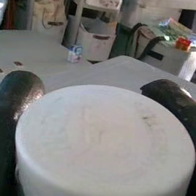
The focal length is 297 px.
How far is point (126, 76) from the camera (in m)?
0.528
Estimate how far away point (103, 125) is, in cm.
6.1
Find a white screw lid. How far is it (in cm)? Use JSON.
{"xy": [105, 153], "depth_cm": 5.6}
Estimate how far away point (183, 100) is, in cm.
7.7
